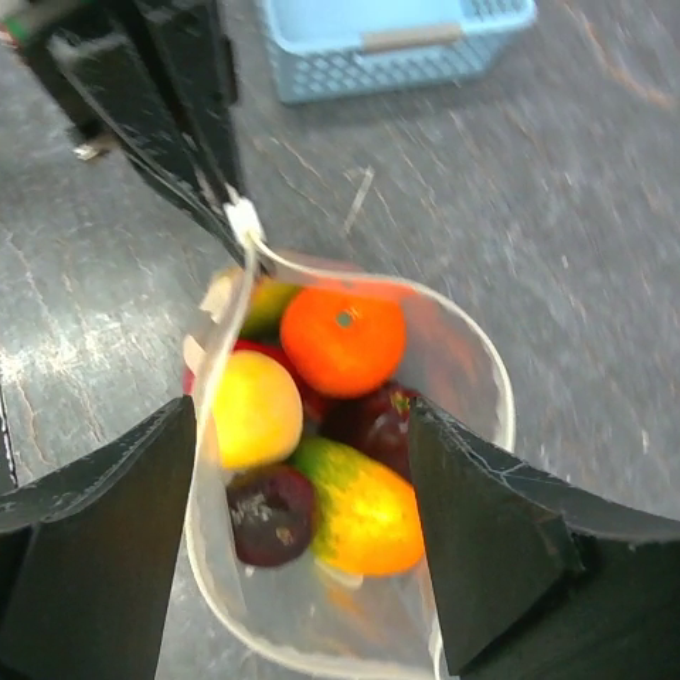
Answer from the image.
In this wrist-cam shot, is the basket @ (333,48) right of the fingers?
1) No
2) Yes
Answer:
2) Yes
In this wrist-cam shot, is the red fruit @ (369,424) right of the fingers?
1) No
2) Yes
Answer:
2) Yes
In this wrist-cam shot, is the dark purple fruit @ (271,499) right of the fingers?
1) Yes
2) No
Answer:
2) No
Report the distance the basket @ (333,48) lies ahead of the fingertips along the gripper's heading.
1) 0.053 meters
2) 0.183 meters
3) 0.338 meters
4) 0.099 meters
Answer:
3) 0.338 meters
